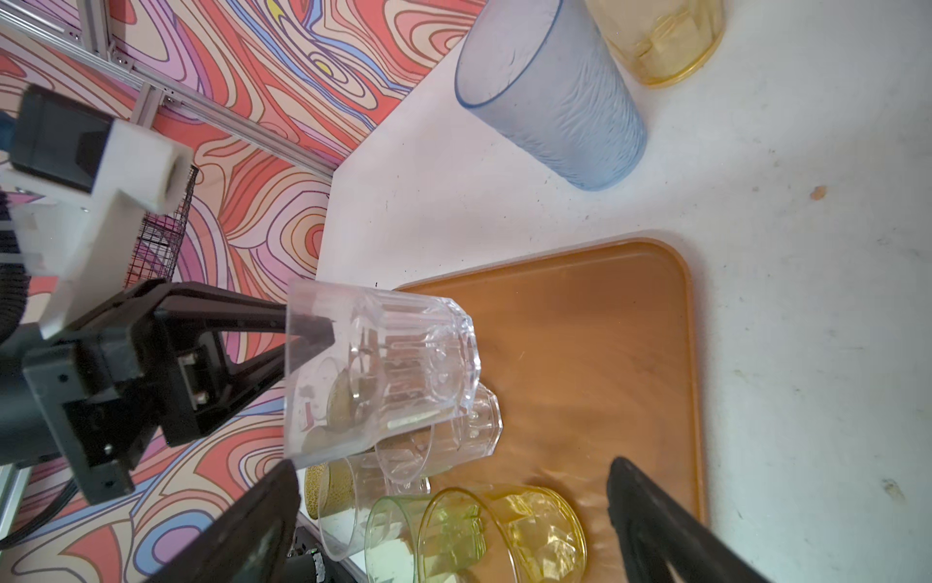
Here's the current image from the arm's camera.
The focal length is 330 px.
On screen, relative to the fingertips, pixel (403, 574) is lower.
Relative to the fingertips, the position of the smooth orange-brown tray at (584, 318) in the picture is higher.
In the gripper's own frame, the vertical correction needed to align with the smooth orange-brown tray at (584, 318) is 48 millimetres down.
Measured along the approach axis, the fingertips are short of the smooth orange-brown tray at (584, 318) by 159 millimetres.
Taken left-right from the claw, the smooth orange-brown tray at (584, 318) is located 111 millimetres to the right.
